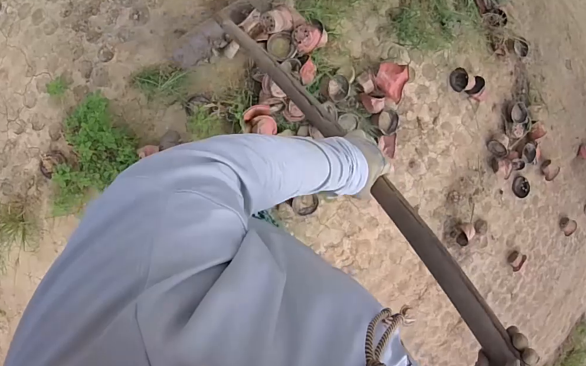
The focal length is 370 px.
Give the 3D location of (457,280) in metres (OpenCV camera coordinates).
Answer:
(0.208, 0.120, 0.413)

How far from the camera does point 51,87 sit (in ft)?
3.492

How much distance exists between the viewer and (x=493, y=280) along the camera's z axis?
64.68 inches

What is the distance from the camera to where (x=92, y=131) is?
1037 mm

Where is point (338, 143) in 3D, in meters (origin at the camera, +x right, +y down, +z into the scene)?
(0.060, -0.051, 0.471)

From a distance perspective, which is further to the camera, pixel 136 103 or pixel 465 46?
pixel 465 46

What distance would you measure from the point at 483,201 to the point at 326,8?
3.569ft

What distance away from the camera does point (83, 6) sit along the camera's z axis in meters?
1.108

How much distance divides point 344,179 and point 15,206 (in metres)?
1.344

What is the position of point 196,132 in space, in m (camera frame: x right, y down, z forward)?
(-0.304, -0.160, 1.121)

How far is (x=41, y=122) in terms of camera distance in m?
1.150

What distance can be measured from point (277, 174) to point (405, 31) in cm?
119.0

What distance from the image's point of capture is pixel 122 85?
1157mm

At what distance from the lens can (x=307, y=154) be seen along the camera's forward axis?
16.10 inches

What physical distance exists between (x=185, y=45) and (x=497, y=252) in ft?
5.528

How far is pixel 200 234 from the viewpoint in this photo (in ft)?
0.643

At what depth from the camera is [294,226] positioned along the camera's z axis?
135.2cm

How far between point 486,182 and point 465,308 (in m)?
1.330

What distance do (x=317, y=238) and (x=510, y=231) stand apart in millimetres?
1036
